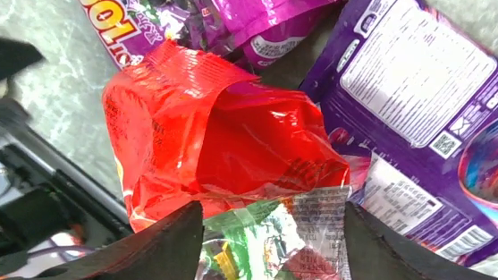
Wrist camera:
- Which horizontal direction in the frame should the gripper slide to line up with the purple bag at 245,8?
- Left
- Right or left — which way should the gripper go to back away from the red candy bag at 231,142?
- Right
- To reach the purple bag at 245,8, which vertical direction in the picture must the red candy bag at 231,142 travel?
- Up
